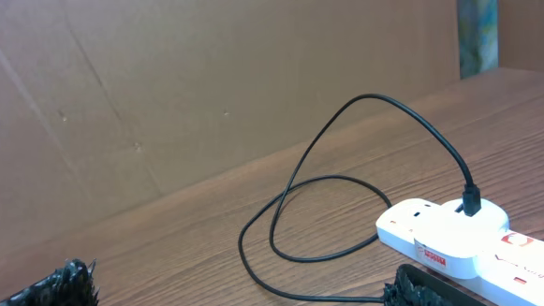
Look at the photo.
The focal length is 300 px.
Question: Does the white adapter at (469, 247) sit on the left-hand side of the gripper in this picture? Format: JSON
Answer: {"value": false}

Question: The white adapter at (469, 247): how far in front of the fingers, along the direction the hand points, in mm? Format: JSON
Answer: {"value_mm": 116}

